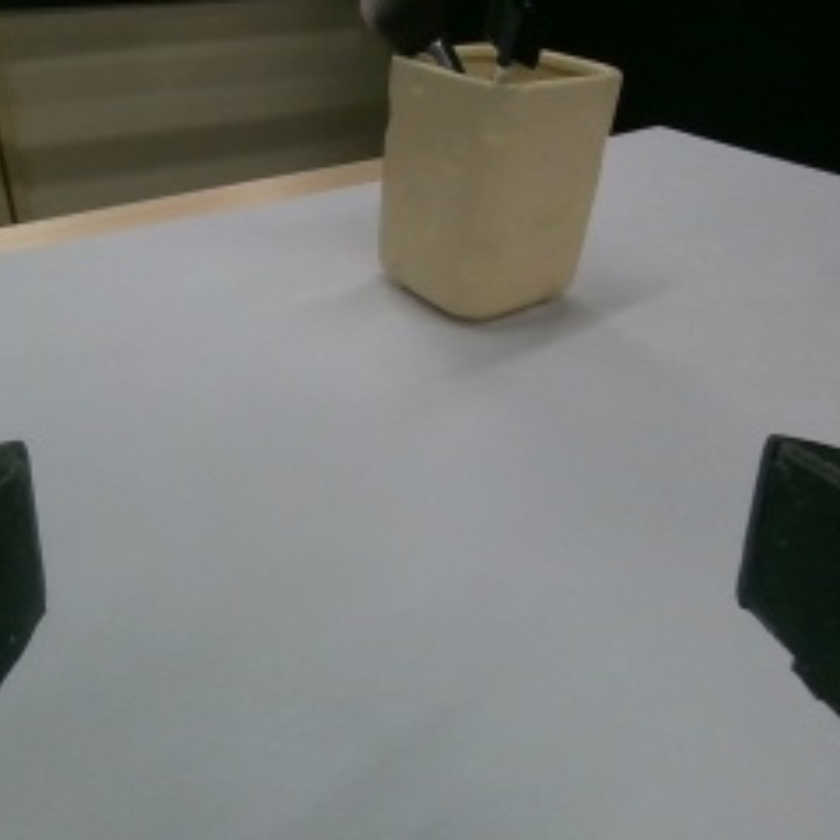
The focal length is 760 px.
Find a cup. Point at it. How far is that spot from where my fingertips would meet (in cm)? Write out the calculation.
Where the fingertips would meet: at (381, 470), depth ≈ 11.4 cm
Cup: at (491, 180), depth ≈ 31.9 cm
Ahead = object depth − fingertip depth = 31.9 − 11.4 = 20.5 cm
Right of the fingertips ≈ 6.4 cm
Down from the fingertips ≈ -10.9 cm
Total distance = √(ahead² + right² + down²) = √(20.5² + 6.4² + (-10.9)²) = 24.1 cm
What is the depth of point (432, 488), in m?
0.265
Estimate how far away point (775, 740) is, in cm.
18.8
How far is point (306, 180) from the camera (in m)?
0.597
